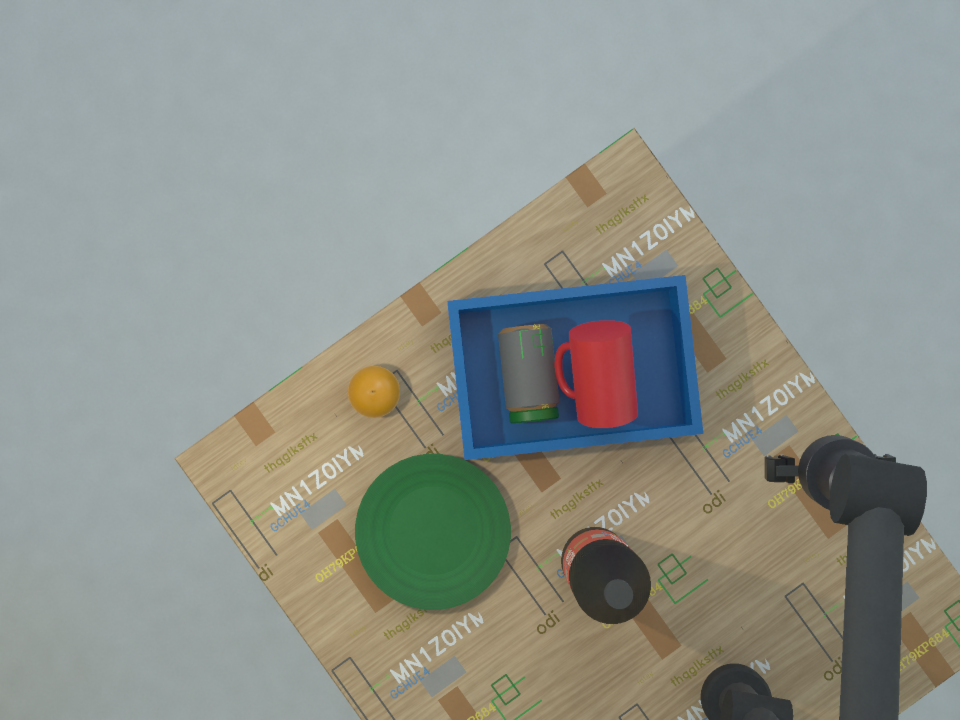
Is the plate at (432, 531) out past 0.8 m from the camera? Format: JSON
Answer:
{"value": true}
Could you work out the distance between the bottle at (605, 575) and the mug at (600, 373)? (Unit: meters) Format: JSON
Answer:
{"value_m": 0.26}
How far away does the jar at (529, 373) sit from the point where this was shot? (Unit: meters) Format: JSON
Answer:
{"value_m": 1.73}
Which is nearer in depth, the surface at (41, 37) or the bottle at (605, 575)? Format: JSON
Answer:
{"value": "bottle at (605, 575)"}
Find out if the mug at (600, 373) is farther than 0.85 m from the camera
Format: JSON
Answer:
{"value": true}
